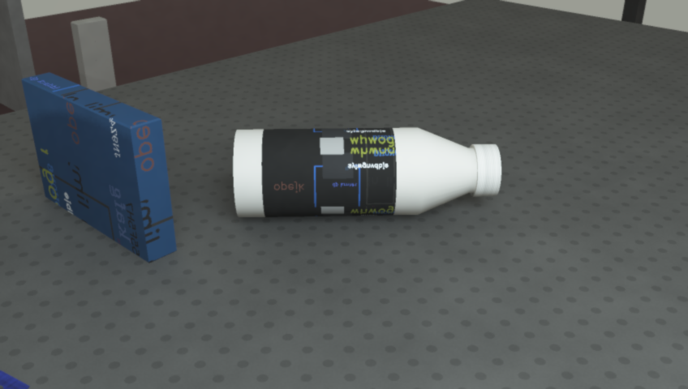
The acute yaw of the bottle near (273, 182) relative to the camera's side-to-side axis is 2°.
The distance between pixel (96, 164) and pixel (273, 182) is 9.2 centimetres.
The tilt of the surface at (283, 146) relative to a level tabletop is 30°.
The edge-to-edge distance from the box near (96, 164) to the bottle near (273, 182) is 3.5 centimetres.
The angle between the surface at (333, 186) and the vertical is 7°.
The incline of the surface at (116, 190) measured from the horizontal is 90°.
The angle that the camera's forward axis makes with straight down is 63°.
